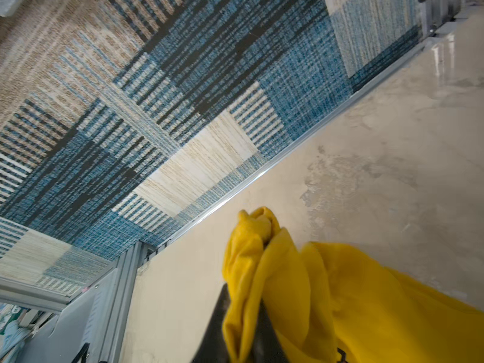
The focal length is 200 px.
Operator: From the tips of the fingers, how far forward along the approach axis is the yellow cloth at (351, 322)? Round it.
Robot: 3 centimeters
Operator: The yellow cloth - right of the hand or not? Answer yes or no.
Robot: Yes
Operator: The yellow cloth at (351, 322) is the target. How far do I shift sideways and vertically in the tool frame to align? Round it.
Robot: 8 centimeters right / 7 centimeters down
